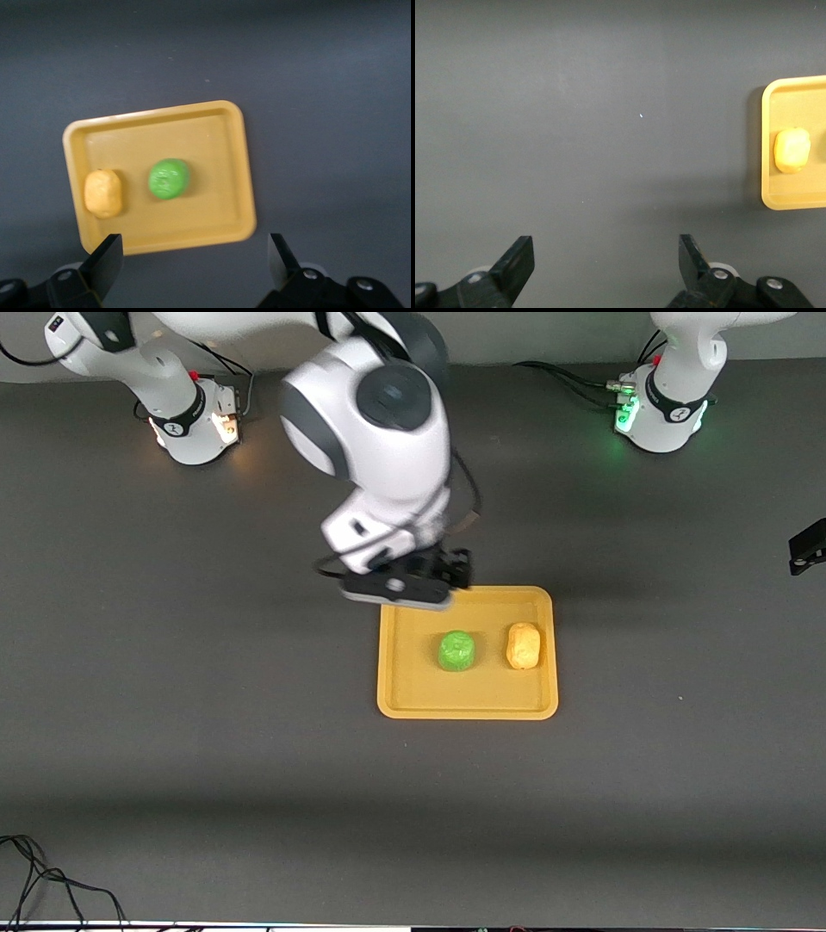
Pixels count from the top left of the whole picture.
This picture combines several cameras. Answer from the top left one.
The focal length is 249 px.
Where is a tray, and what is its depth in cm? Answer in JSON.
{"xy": [219, 128], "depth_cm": 47.9}
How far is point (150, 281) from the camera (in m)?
0.50
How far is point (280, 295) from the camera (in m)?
0.09
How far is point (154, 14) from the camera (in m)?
0.47
